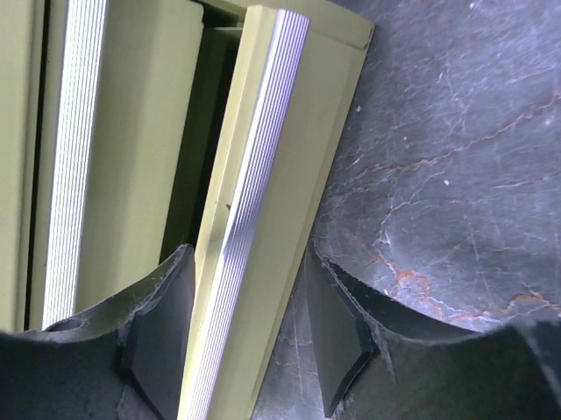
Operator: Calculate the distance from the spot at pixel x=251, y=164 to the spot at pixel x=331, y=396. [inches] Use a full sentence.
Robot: The direct distance between the spot at pixel x=251, y=164 and the spot at pixel x=331, y=396 works out to 3.2 inches.
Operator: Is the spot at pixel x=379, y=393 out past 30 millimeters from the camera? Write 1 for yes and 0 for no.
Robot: 1
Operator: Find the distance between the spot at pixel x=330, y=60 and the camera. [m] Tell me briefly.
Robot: The depth of the spot at pixel x=330, y=60 is 0.179 meters.
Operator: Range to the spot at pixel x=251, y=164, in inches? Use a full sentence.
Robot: From where the picture was taken, the spot at pixel x=251, y=164 is about 5.6 inches away.
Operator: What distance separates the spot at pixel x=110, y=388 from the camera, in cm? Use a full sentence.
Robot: The camera sees the spot at pixel x=110, y=388 at a depth of 5.8 centimeters.
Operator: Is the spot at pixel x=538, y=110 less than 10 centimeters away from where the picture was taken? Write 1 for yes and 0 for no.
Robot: 0
